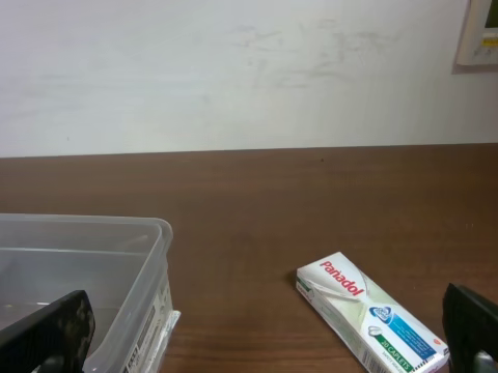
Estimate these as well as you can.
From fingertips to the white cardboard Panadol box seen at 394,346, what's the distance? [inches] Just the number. 7.4
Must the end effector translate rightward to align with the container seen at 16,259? No
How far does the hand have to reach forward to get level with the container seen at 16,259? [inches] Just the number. 6.4
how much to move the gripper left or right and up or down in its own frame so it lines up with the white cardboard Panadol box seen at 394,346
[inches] 3.9 right and 5.1 down
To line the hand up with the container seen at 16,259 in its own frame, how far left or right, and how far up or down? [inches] 8.2 left and 4.2 down
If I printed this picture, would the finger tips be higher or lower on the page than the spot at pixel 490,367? Higher
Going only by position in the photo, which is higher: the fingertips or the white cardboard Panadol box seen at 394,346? The fingertips
